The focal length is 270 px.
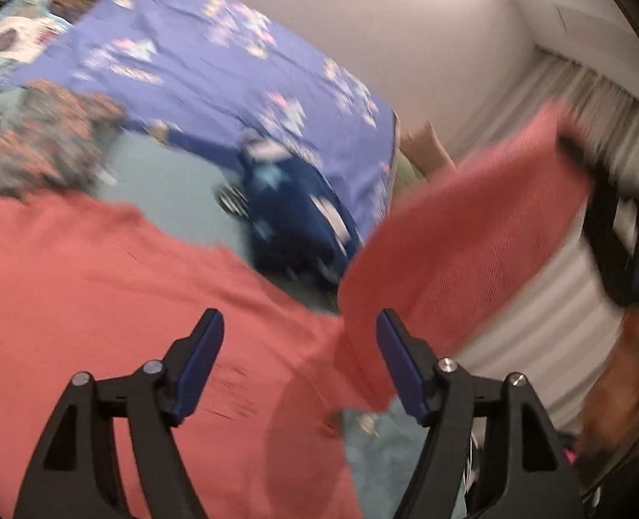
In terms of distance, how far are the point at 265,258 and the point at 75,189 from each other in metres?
0.25

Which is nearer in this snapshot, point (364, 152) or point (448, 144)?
point (364, 152)

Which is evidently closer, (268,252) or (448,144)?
(268,252)

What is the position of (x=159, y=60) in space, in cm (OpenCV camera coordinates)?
(-47.5, -60.1, 52.7)

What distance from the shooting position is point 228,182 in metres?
0.44

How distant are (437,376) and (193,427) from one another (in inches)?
7.21

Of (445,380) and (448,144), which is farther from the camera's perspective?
(448,144)

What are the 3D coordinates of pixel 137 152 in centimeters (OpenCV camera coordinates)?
(-27.1, -15.9, 30.9)

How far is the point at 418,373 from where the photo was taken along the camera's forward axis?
7.6 cm

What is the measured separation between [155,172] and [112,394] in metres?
0.35

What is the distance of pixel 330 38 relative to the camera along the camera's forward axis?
2.995 ft

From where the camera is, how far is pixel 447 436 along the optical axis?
0.164 ft

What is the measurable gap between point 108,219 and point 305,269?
0.26 m

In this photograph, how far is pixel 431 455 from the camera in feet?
0.15

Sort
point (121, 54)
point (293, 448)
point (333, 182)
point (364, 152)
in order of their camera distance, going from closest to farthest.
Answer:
point (293, 448), point (121, 54), point (333, 182), point (364, 152)

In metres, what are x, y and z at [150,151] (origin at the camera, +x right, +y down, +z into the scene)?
(-0.263, -0.167, 0.332)

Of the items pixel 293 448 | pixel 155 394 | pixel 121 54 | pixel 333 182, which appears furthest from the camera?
pixel 333 182

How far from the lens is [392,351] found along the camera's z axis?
0.319ft

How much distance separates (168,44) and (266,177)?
723mm

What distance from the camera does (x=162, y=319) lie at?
0.20 m

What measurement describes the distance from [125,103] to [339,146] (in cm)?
78.6

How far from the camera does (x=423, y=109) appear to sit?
4.228 ft

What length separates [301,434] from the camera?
0.22 m
